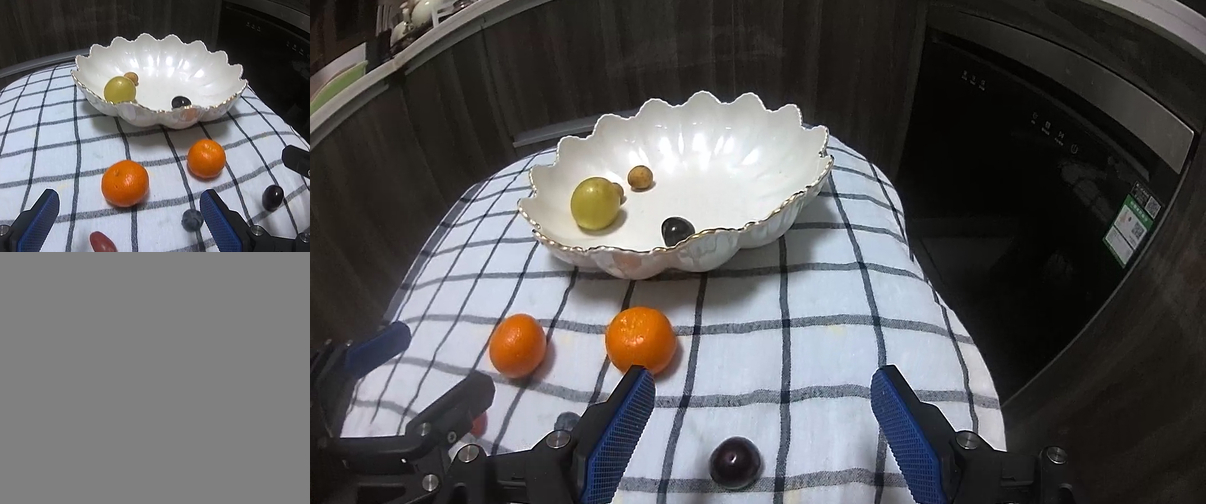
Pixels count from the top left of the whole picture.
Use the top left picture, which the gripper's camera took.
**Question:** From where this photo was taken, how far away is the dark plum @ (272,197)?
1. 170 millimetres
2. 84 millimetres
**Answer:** 1.

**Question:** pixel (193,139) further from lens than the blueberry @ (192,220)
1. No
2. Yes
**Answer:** 2.

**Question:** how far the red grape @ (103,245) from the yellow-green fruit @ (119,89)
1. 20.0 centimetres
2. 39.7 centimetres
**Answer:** 1.

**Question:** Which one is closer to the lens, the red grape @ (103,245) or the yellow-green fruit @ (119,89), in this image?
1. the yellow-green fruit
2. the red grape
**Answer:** 2.

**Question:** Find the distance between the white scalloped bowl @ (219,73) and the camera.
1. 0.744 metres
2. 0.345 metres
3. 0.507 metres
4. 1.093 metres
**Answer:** 2.

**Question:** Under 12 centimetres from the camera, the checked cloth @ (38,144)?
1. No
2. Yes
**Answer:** 1.

